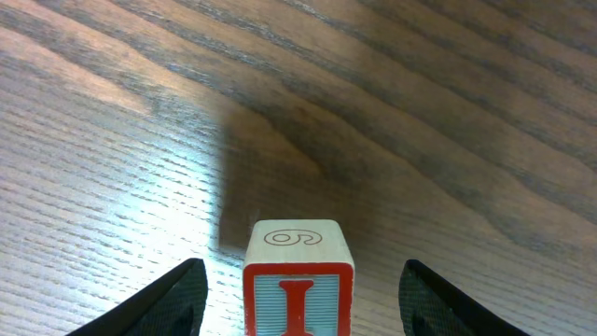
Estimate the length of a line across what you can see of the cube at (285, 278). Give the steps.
Physical size ≈ 3.0 cm
Opposite edges: (243, 278), (354, 278)
Apparent size = 354 - 243 = 111 px
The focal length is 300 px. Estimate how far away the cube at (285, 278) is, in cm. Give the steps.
Depth = focal length * physical size / apparent size = 300 * 3.0 / 111 = 8.1 cm
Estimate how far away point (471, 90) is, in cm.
10.3
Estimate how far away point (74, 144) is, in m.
0.100
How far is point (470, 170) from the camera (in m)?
0.109
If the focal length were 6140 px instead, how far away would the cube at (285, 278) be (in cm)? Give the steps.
Depth = focal length * physical size / apparent size = 6140 * 3.0 / 111 = 165.9 cm
